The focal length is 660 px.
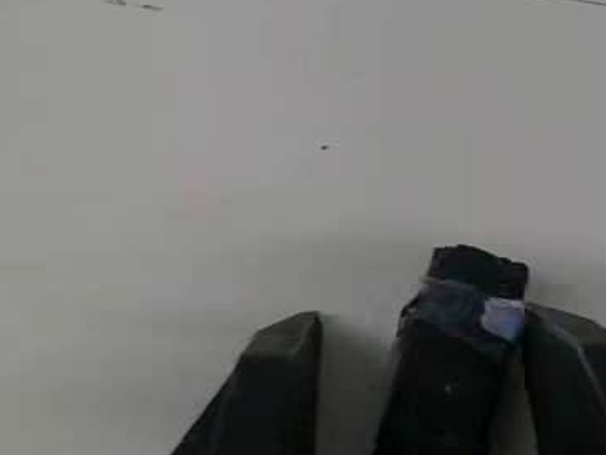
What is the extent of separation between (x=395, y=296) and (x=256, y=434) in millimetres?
46

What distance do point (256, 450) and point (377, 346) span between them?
4.2 centimetres

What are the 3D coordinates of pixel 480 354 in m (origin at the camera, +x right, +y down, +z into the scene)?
(0.024, 0.017, 0.087)

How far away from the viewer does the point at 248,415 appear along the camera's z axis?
0.069 m

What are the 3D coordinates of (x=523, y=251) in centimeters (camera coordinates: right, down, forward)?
(3.8, 0.4, 11.1)

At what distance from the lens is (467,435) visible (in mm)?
84

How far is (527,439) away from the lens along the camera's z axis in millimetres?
98

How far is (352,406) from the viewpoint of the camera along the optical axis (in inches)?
3.94

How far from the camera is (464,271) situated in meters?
0.098

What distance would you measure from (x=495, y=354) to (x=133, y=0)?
4.11 inches

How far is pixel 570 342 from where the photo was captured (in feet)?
0.251

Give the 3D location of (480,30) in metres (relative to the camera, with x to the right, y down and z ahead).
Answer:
(0.038, -0.041, 0.137)

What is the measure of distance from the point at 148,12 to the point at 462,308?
9.1cm

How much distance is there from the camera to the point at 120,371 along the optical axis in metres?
0.099

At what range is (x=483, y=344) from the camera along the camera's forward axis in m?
0.088

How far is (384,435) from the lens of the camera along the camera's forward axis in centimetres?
8.6

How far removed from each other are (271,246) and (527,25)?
0.075 meters
